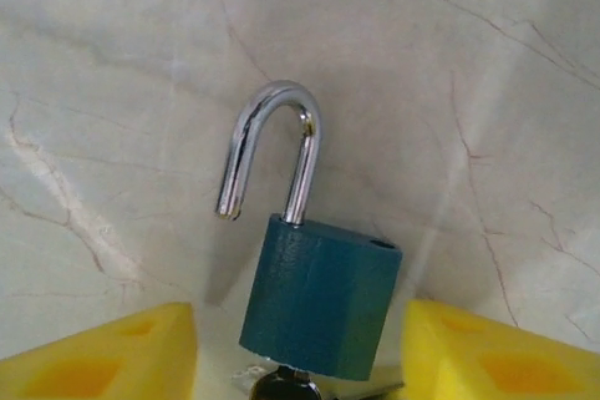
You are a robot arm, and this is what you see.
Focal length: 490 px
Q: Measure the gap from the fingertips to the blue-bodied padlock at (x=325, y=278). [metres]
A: It measures 0.015 m.
